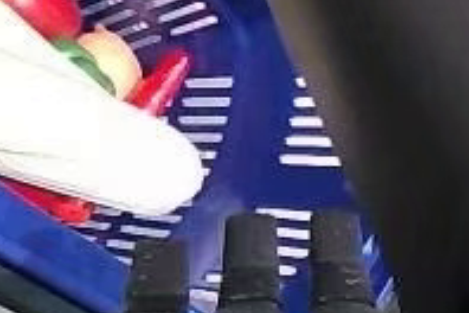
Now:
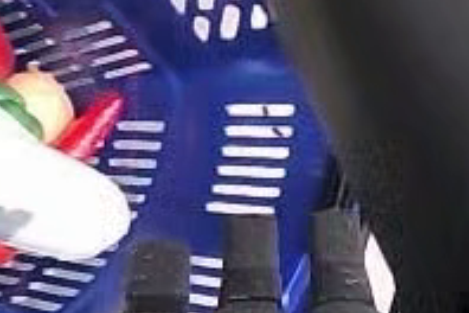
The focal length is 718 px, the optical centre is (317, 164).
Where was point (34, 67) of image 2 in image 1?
[101, 27]
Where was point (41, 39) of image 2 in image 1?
out of view
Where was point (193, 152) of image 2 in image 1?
[264, 107]
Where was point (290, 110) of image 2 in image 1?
hidden
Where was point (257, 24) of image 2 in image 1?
out of view
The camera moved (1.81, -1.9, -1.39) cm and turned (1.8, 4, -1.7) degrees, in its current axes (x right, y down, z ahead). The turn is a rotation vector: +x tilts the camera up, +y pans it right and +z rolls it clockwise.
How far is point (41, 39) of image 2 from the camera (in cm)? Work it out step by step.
Same point in image 1: out of view, so can't triangulate
Depth: about 54.1 cm
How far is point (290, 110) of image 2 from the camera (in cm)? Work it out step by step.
Same point in image 1: hidden, so can't triangulate
Depth: about 50.0 cm
